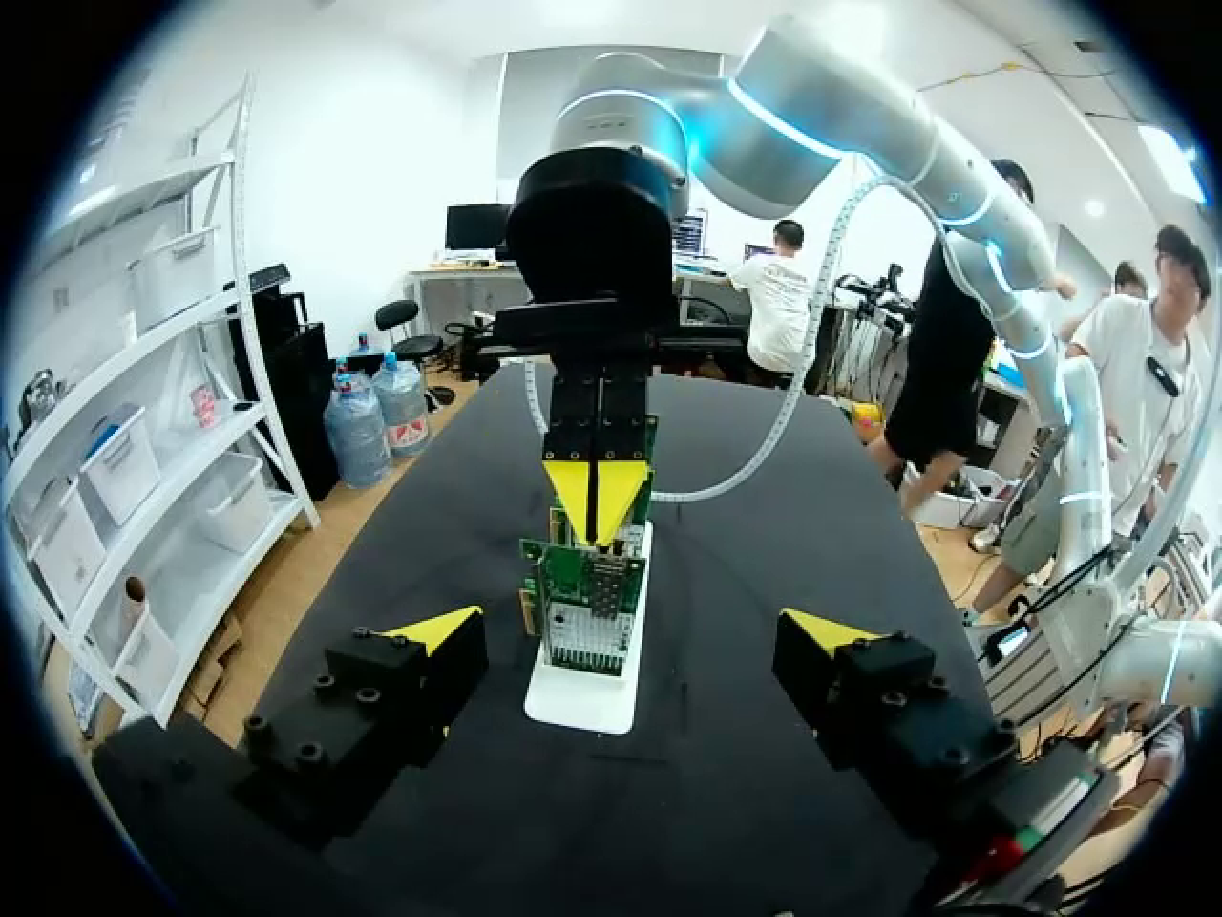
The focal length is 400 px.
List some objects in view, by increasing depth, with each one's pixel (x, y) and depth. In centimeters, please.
1. black stool: [398, 314], 187.6 cm
2. black computer monitor: [468, 226], 237.0 cm

